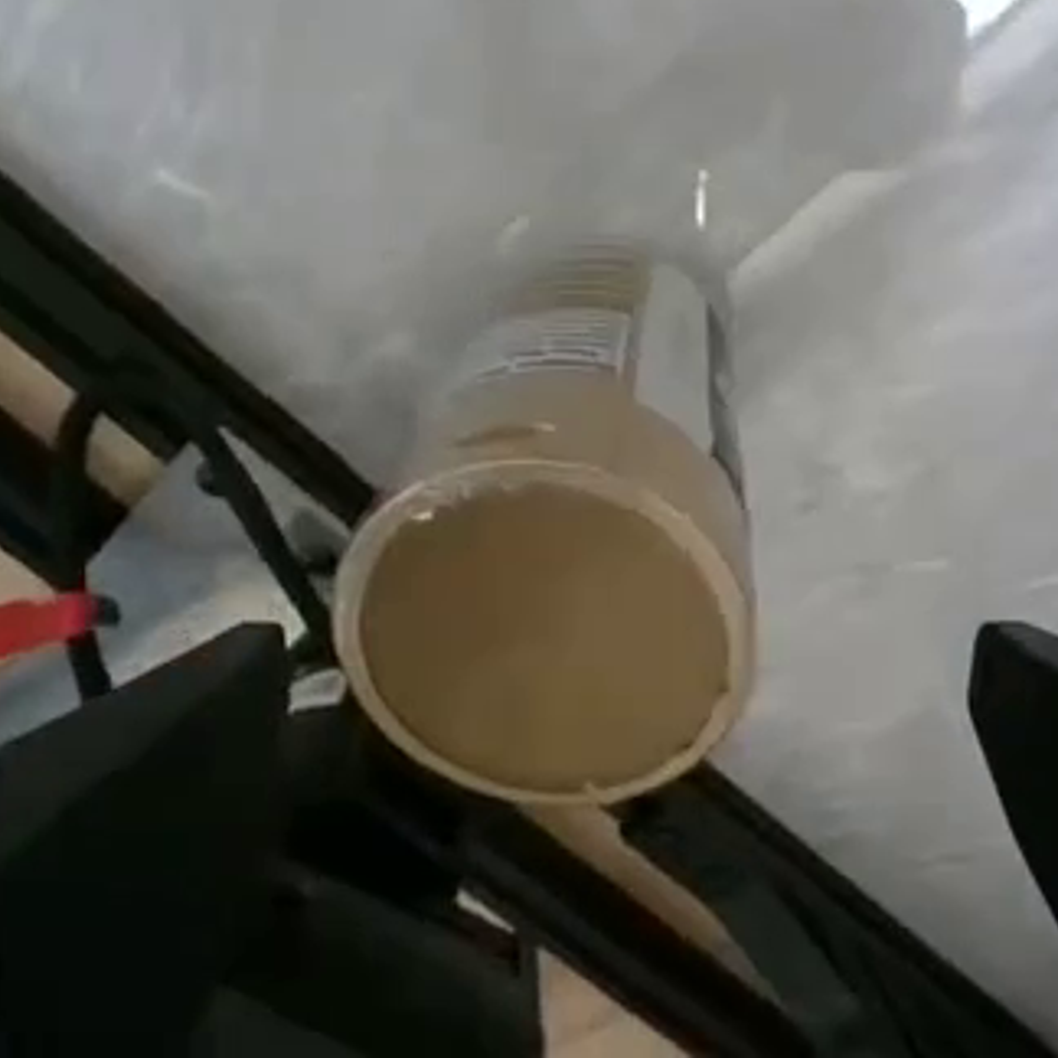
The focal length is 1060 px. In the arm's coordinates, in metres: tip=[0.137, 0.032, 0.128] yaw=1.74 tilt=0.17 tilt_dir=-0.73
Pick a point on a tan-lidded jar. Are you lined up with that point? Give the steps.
Tan-lidded jar: at (546, 589)
Where the gripper would land: (648, 524)
Offset right in the picture ≈ -0.013 m
Offset up in the picture ≈ -0.011 m
Picture right, in the arm's axes = (cos(yaw), sin(yaw)) = (cos(1.74), sin(1.74)) = (-0.168, 0.986)
Picture up, in the arm's axes = (-sin(yaw), cos(yaw)) = (-0.986, -0.168)
Move = offset right × picture right + offset up × picture up = -0.013 × (-0.168, 0.986) + (-0.011) × (-0.986, -0.168) = (0.013, -0.011) m
New position = tip + move = (0.137, 0.032) + (0.013, -0.011) = (0.150, 0.021) m
Length of the move = √(0.013² + (-0.011)²) = 0.017 m
Lined up (within 0.02 m)? 0.017 < 0.02, so yes
